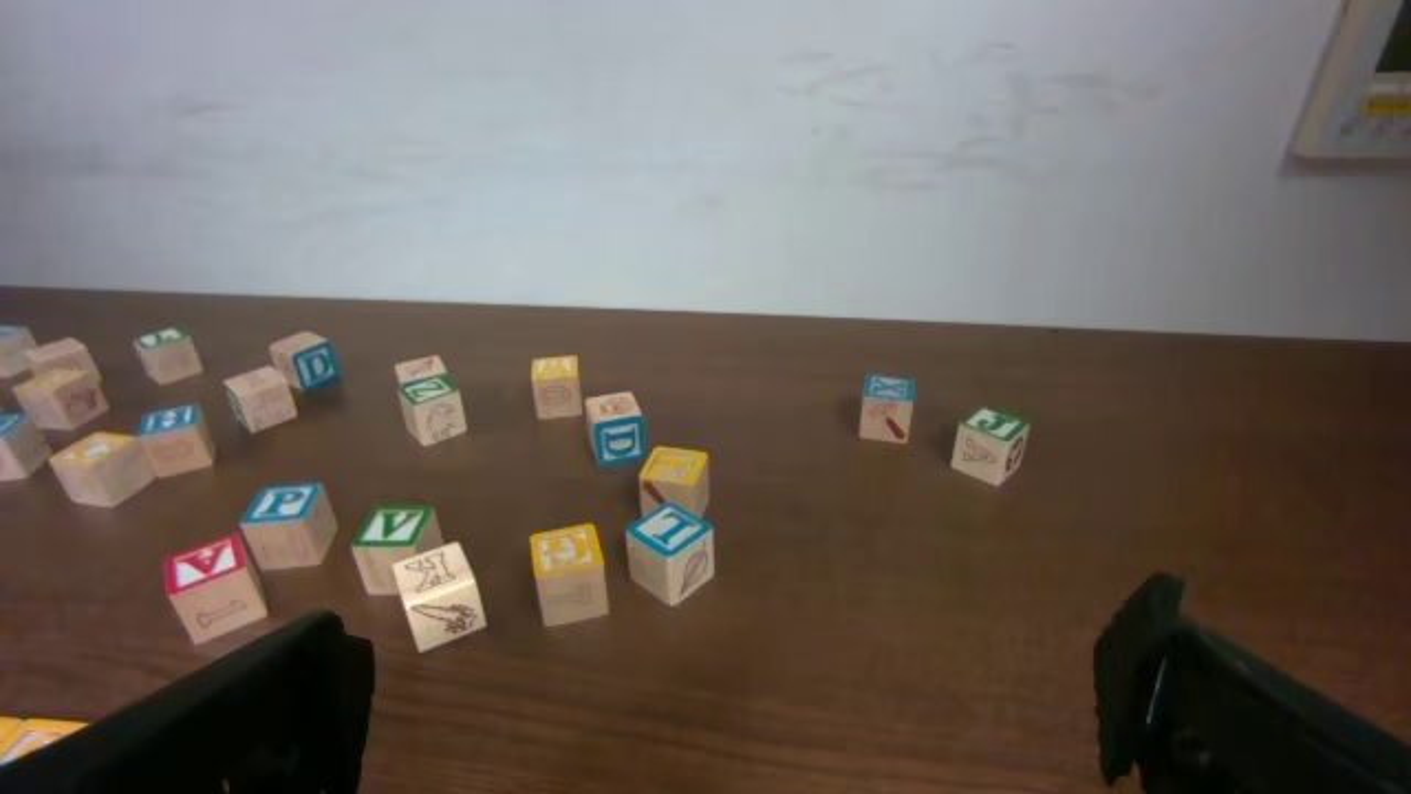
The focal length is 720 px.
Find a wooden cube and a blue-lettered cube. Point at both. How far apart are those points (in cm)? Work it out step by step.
Wooden cube: pixel (212, 583), depth ≈ 31.4 cm
Blue-lettered cube: pixel (673, 537), depth ≈ 33.1 cm
Offset across the image ≈ 20.4 cm
Depth offset = 33.1 − 31.4 = 1.7 cm
Distance = √(offset across the image² + depth offset²) = √(20.4² + 1.7²) = 20.5 cm
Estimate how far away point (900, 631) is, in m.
0.32
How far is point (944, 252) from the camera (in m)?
0.59
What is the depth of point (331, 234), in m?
0.66
